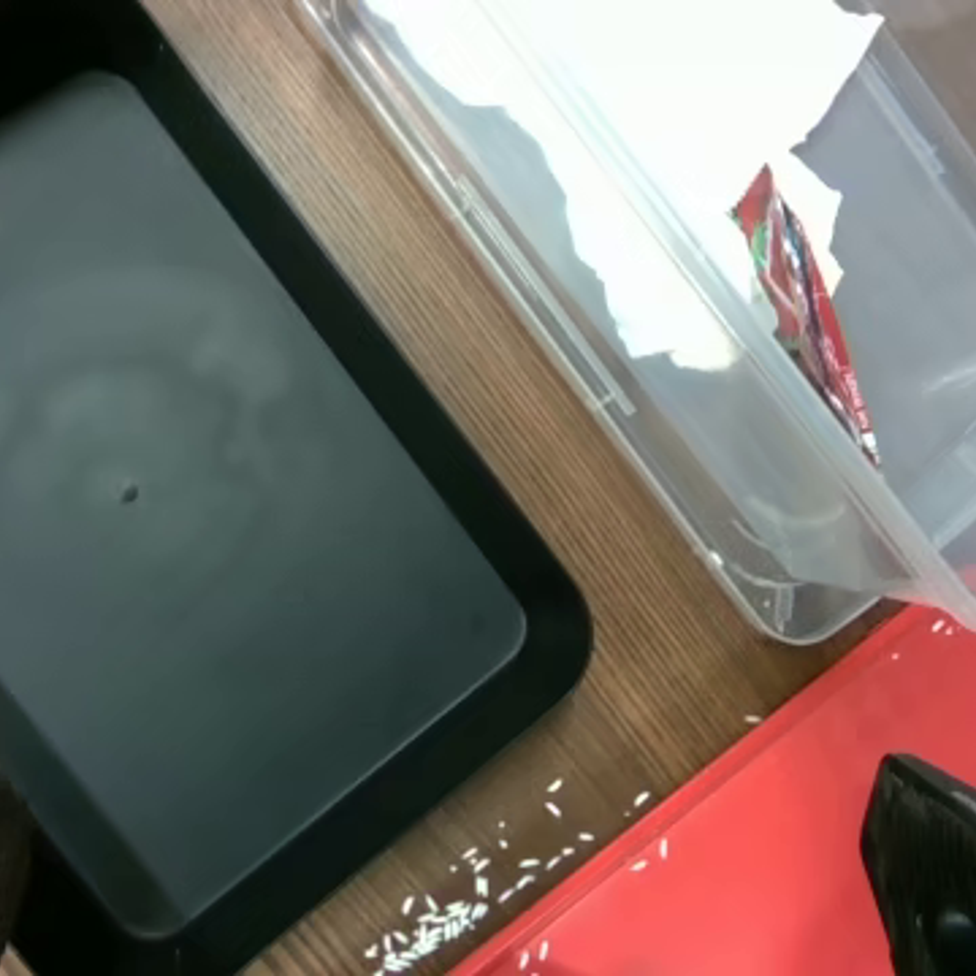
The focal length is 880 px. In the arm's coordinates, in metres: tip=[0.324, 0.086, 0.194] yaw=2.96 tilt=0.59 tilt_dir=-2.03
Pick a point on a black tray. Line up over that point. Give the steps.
Black tray: pixel (261, 627)
Spot straight below the gripper: (332, 654)
Error right in the picture ≈ -0.024 m
Error up in the picture ≈ 0.009 m
Picture right, in the arm's axes = (cos(yaw), sin(yaw)) = (cos(2.96), sin(2.96)) = (-0.984, 0.181)
Picture up, in the arm's axes = (-sin(yaw), cos(yaw)) = (-0.181, -0.984)
Move = error right × picture right + error up × picture up = -0.024 × (-0.984, 0.181) + 0.009 × (-0.181, -0.984) = (0.022, -0.013) m
Target = tip + move = (0.324, 0.086) + (0.022, -0.013) = (0.346, 0.073) m
Distance to move = √(0.022² + (-0.013)²) = 0.026 m
Lined up already (within 0.02 m)? 0.026 ≥ 0.02, so no
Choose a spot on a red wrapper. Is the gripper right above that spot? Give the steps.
Red wrapper: pixel (809, 326)
Spot straight below the gripper: (332, 654)
Error right in the picture ≈ 0.140 m
Error up in the picture ≈ 0.105 m
Picture right, in the arm's axes = (cos(yaw), sin(yaw)) = (cos(2.96), sin(2.96)) = (-0.984, 0.181)
Picture up, in the arm's axes = (-sin(yaw), cos(yaw)) = (-0.181, -0.984)
Move = error right × picture right + error up × picture up = 0.140 × (-0.984, 0.181) + 0.105 × (-0.181, -0.984) = (-0.157, -0.078) m
Target = tip + move = (0.324, 0.086) + (-0.157, -0.078) = (0.167, 0.008) m
Distance to move = √((-0.157)² + (-0.078)²) = 0.175 m
Lined up (within 0.02 m)? 0.175 ≥ 0.02, so no
